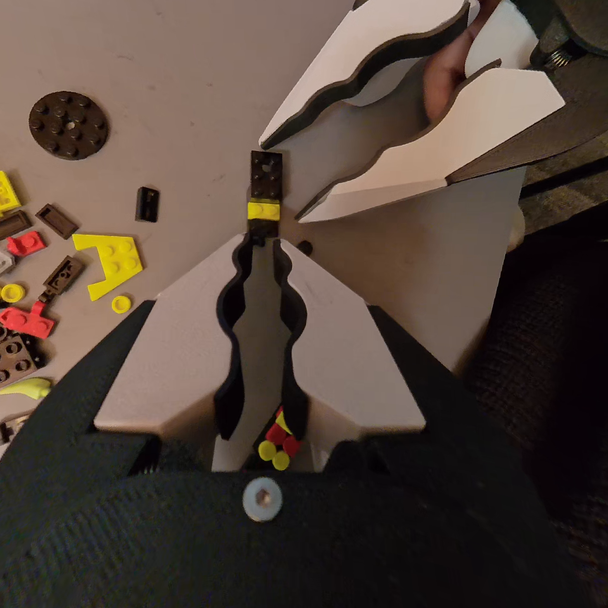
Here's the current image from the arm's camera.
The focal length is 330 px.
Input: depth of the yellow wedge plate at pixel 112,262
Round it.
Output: Approximately 14 cm.
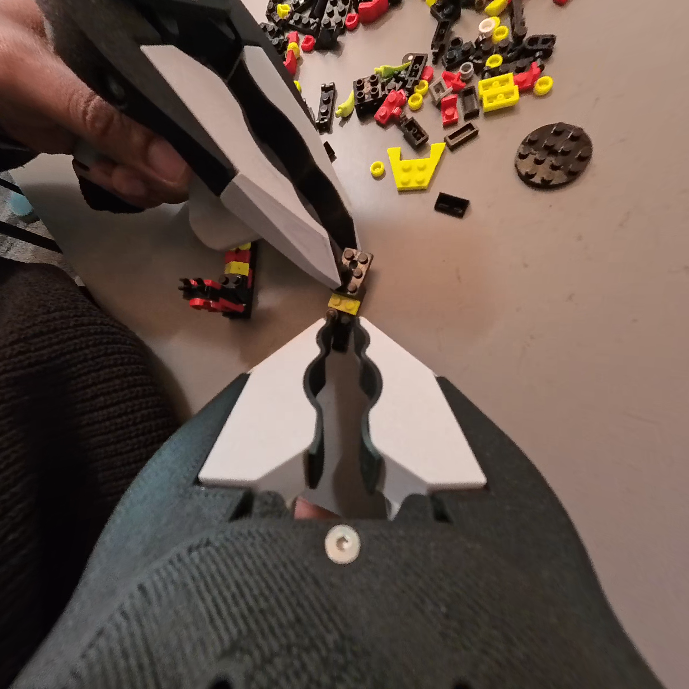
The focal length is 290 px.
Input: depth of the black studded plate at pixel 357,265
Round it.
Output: Approximately 15 cm.
